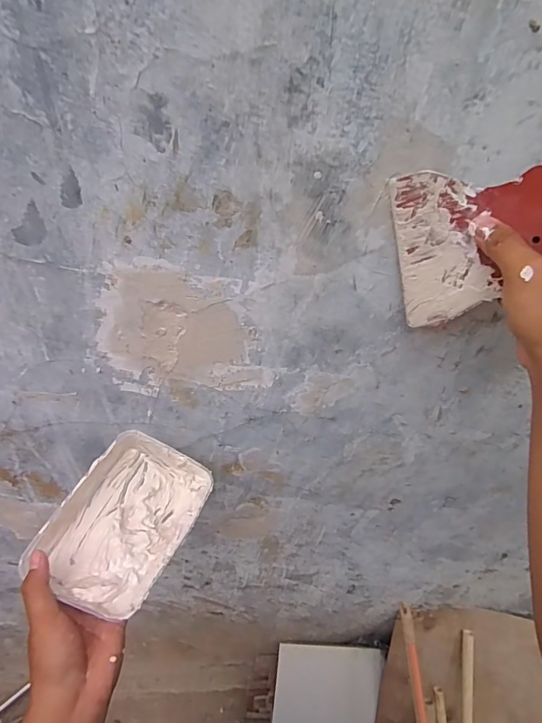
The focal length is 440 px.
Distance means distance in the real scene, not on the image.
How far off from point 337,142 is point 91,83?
0.16 meters

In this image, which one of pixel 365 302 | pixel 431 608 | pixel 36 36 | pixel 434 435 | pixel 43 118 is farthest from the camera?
pixel 431 608

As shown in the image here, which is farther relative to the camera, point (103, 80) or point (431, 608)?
point (431, 608)

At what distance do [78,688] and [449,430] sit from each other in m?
0.46

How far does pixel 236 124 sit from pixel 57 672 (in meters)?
0.43

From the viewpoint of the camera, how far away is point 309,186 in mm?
330

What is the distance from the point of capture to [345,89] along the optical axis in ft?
0.95

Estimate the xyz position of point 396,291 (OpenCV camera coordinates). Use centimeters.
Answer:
(11.2, -6.1, 39.3)

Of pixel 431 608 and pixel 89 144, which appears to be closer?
pixel 89 144

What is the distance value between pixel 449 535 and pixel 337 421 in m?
0.38

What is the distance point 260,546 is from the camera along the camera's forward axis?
0.72 meters

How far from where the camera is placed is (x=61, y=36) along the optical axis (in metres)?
0.27

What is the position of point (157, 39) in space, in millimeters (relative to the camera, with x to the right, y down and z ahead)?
(-68, -192, 270)

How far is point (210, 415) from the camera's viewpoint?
19.51 inches

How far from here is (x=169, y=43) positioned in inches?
10.68

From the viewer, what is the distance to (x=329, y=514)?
0.66 metres

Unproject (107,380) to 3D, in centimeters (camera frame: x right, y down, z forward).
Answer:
(-17.1, 2.1, 45.5)

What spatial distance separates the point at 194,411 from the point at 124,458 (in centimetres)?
9.4

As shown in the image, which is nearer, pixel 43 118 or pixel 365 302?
pixel 43 118

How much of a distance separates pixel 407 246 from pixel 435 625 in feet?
3.09

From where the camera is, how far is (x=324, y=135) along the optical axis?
308mm

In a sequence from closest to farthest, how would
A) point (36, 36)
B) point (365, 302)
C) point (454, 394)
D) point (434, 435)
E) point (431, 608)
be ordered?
point (36, 36), point (365, 302), point (454, 394), point (434, 435), point (431, 608)

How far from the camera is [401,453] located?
1.848 feet
